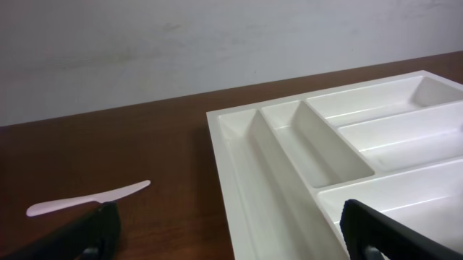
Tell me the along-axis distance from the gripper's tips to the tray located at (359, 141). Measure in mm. 242 millimetres
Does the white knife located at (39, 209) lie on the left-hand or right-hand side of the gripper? left
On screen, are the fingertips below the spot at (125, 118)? yes
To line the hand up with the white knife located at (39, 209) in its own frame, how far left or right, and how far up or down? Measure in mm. 281 millimetres left, 180 millimetres down
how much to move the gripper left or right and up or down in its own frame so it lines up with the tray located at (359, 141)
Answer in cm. 19.3 centimetres right, 9.9 centimetres down
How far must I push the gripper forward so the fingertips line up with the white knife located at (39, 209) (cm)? 18.2 centimetres
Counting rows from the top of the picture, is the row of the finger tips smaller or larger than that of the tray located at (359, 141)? larger
